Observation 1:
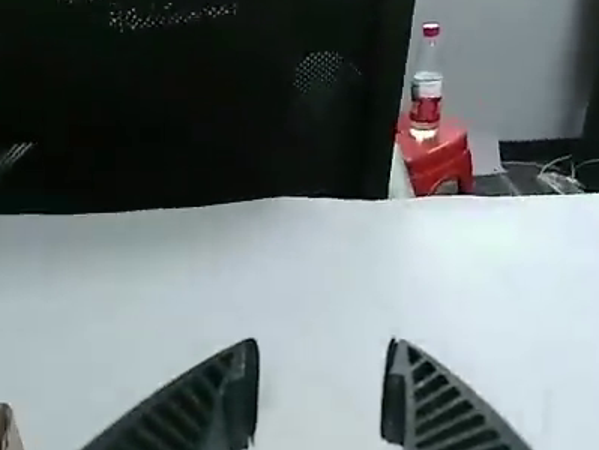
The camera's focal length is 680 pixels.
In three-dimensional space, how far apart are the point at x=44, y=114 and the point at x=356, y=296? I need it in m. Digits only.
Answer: 0.324
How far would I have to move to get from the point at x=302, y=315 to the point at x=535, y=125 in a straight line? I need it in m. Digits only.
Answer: 1.878
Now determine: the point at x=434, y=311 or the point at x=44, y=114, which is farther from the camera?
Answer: point at x=44, y=114
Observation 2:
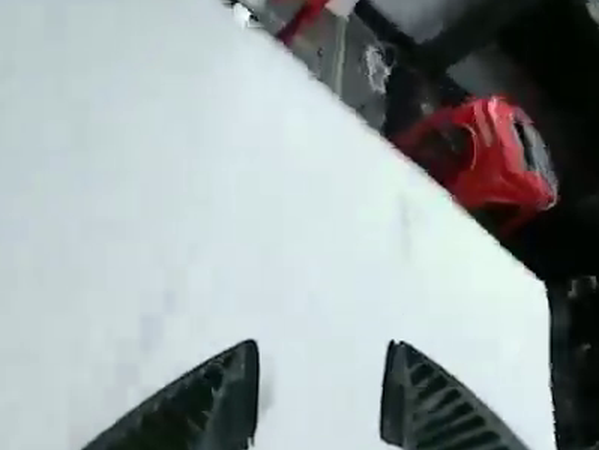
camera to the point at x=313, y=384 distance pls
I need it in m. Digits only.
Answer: 0.370
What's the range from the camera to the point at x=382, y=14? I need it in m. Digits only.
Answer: 2.102
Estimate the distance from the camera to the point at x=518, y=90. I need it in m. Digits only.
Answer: 2.008
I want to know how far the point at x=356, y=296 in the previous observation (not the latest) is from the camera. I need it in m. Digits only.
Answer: 0.385
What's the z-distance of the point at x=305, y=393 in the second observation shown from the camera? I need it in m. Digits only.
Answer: 0.363
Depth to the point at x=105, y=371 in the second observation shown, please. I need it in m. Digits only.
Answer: 0.282
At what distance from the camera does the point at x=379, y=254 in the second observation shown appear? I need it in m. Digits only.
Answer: 0.480
